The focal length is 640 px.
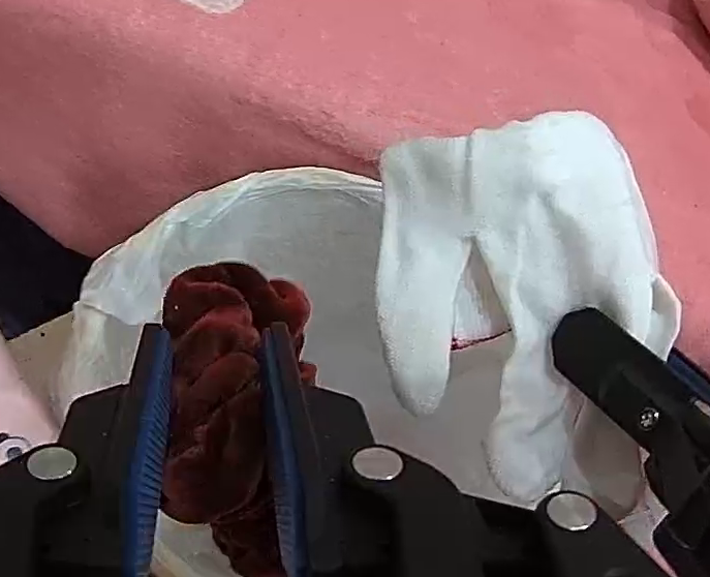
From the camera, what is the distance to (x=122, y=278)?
0.27 meters

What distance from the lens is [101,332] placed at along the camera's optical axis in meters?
0.26

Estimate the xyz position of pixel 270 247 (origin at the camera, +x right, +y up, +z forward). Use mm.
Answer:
(-51, 24, 379)

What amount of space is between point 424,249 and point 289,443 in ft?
0.27

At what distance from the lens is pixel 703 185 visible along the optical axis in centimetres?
44.4

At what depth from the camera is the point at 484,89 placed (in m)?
0.41

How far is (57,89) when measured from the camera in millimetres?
381

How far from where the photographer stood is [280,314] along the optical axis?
143mm

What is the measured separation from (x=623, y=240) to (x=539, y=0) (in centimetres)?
42.2

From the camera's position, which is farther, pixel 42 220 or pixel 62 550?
pixel 42 220

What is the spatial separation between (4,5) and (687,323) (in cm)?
49.7

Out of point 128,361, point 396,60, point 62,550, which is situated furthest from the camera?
point 396,60

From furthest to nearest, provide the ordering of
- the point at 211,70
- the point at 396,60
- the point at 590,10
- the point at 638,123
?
the point at 590,10 > the point at 638,123 > the point at 396,60 > the point at 211,70

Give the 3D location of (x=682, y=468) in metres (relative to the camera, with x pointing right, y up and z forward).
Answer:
(0.069, -0.039, 0.117)

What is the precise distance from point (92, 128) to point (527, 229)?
0.34 m

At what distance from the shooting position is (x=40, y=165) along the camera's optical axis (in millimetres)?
437

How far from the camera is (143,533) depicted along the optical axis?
7.7 centimetres

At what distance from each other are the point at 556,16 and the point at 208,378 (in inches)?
19.26

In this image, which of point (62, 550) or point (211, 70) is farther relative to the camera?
point (211, 70)

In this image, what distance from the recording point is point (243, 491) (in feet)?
0.38

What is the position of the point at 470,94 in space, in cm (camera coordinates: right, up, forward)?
(7.9, 12.3, 39.9)

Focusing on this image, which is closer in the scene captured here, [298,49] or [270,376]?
[270,376]
